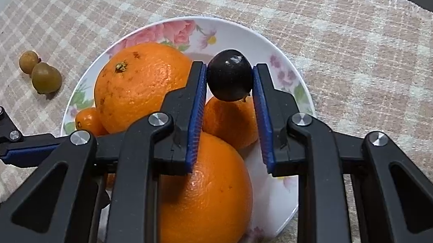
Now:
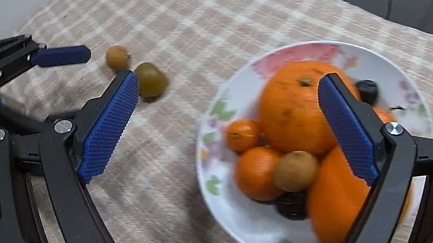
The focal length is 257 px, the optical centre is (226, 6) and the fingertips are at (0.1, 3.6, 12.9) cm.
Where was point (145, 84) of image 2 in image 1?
[40, 82]
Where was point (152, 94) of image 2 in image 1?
[51, 90]
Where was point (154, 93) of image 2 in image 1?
[52, 89]
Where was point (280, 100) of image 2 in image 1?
[99, 88]
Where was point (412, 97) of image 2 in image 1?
[286, 77]
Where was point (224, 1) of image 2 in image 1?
out of view
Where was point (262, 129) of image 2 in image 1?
[101, 118]
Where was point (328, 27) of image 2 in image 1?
out of view
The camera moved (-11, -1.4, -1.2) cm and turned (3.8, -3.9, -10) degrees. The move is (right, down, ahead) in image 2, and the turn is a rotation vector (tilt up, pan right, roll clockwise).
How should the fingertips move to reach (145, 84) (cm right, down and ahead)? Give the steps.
Match in image 1: (40, 82)
Lens distortion: too large to triangulate
Depth by eye ≈ 21.7 cm
Right of the camera ≈ -7.3 cm
Down from the camera ≈ 7.1 cm
From the fingertips = (right, down, depth) − fingertips = (-7.3, 7.1, 21.7) − (0.1, 3.6, 12.9) = (-7.4, 3.5, 8.8) cm
Between the fingers? no
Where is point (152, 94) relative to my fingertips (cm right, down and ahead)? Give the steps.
Match in image 1: (51, 90)
Lens distortion: too large to triangulate
Depth by eye ≈ 22.0 cm
Right of the camera ≈ -6.8 cm
Down from the camera ≈ 8.1 cm
From the fingertips = (right, down, depth) − fingertips = (-6.8, 8.1, 22.0) − (0.1, 3.6, 12.9) = (-6.9, 4.5, 9.1) cm
Between the fingers? no
